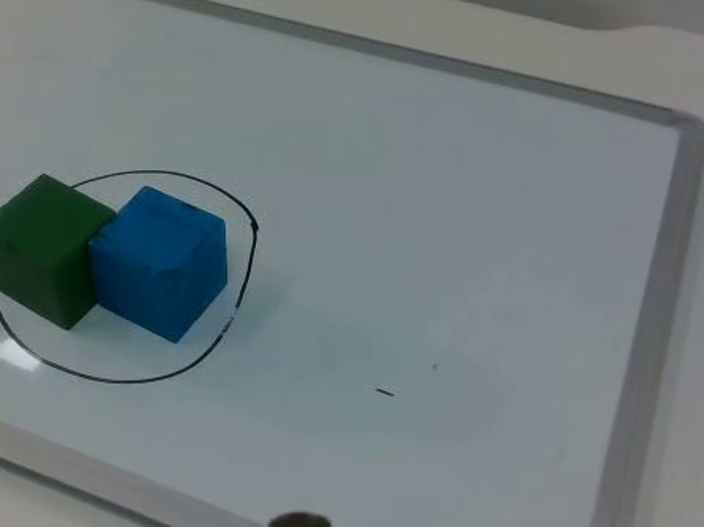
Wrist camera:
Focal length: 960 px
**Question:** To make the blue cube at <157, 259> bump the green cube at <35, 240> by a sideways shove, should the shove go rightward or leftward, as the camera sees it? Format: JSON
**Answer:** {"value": "leftward"}

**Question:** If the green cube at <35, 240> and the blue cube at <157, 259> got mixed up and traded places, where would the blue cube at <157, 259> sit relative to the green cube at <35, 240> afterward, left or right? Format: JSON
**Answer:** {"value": "left"}

